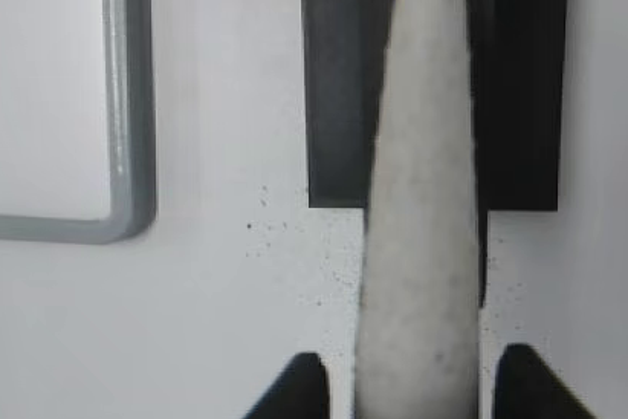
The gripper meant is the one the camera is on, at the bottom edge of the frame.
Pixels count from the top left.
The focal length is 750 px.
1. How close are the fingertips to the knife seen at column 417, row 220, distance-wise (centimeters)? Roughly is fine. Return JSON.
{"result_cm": 4}
